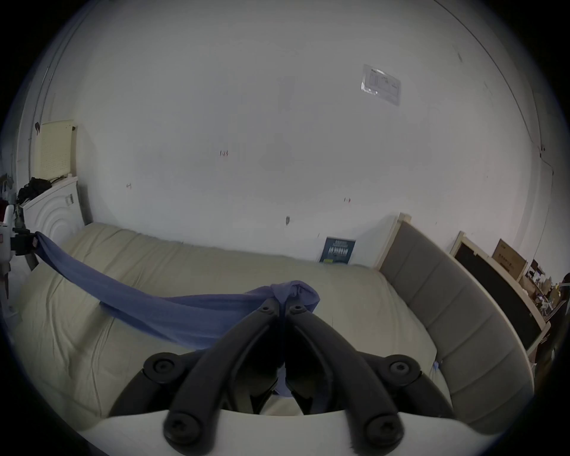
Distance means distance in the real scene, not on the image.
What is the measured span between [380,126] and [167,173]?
3.513 feet

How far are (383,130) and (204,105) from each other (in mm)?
837

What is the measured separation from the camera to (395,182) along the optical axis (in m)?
0.72

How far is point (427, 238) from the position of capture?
0.55 m

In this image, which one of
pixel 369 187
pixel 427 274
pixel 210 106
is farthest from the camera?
pixel 369 187

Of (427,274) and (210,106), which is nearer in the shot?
(427,274)

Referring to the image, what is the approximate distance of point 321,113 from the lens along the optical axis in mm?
609

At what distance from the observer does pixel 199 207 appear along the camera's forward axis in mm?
772

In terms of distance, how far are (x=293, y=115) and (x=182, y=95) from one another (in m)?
0.55

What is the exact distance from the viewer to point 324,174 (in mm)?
724

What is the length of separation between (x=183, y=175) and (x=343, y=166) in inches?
30.23

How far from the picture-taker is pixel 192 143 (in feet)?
2.11

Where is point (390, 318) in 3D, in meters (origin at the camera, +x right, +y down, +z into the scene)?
(0.400, 0.342, 0.503)

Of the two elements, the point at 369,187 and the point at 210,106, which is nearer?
the point at 210,106

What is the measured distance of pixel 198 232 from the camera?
826 mm

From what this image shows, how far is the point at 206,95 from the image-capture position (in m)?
0.55

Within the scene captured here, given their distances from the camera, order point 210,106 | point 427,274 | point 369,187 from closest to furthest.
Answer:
point 427,274 < point 210,106 < point 369,187

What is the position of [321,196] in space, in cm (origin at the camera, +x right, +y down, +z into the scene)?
(17.0, -15.0, 76.5)

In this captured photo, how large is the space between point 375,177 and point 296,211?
428 millimetres

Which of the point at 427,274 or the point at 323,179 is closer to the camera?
the point at 427,274

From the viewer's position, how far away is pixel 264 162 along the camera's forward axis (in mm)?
697

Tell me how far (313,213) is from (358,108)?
548 mm

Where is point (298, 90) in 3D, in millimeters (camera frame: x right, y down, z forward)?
(57, -587, 565)
